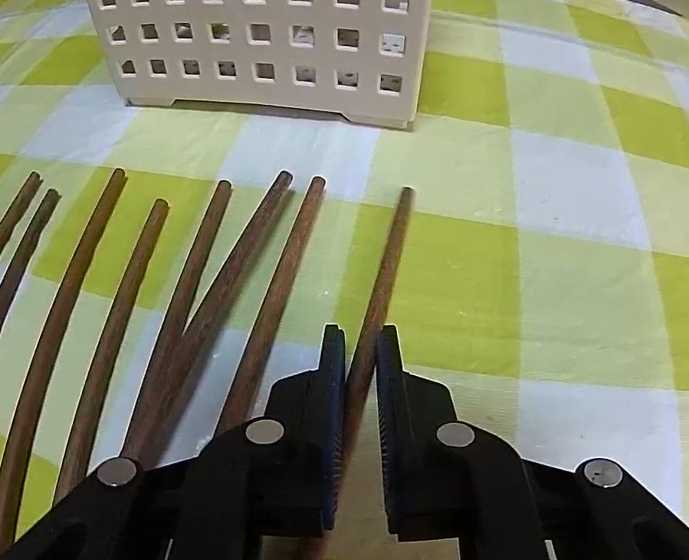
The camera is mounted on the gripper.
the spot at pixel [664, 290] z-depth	0.144 metres.
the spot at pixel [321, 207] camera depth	0.164 metres.
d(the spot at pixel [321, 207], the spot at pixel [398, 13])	0.074 metres.
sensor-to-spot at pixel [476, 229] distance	0.159 metres.
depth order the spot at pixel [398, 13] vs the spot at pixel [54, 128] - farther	The spot at pixel [54, 128].
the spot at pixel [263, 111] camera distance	0.194 metres.
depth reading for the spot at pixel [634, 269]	0.149 metres.
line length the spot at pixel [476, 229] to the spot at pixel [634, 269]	0.062 metres.
